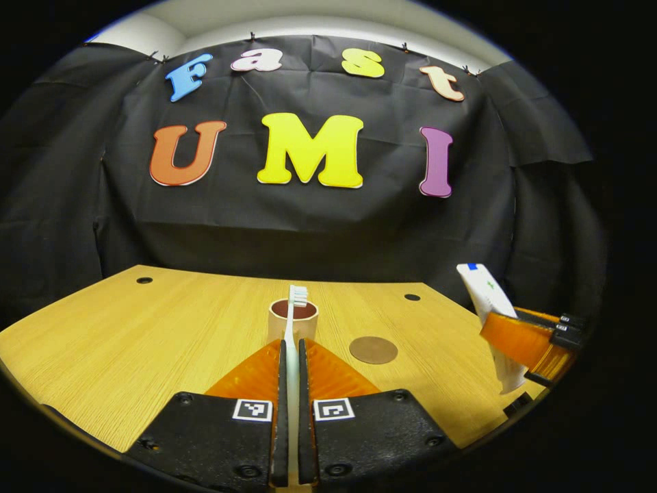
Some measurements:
Question: From this vantage point, how far off is the point at (397, 125)? Report lengths in cm. A rough figure will do.
Answer: 66 centimeters

Question: What's the 3D distance the point at (158, 376) to the light wooden desktop at (131, 342)? Report lengths in cm. A rough figure will do.
Answer: 11 centimeters

Question: Camera-to-light wooden desktop at (131, 342) range? Report lengths in cm. A rough figure will do.
Answer: 21 centimeters

